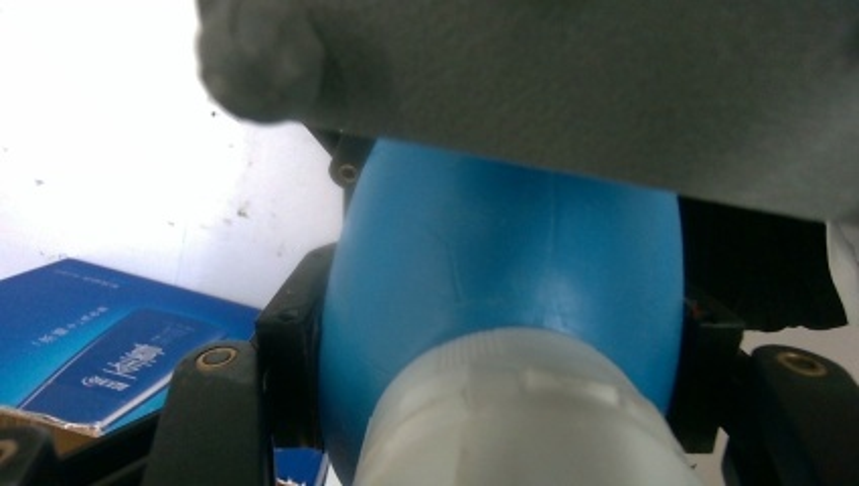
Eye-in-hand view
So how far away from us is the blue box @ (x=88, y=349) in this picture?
10.2 inches

